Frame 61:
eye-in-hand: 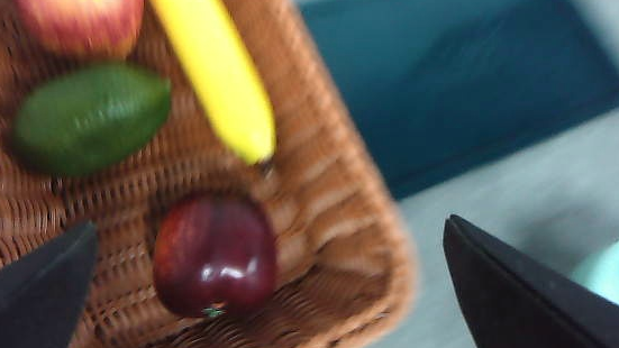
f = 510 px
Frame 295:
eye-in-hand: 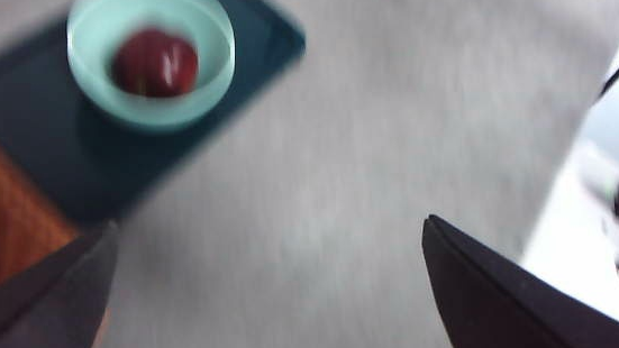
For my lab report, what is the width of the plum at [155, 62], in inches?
The span of the plum at [155, 62] from edge to edge is 2.4 in.
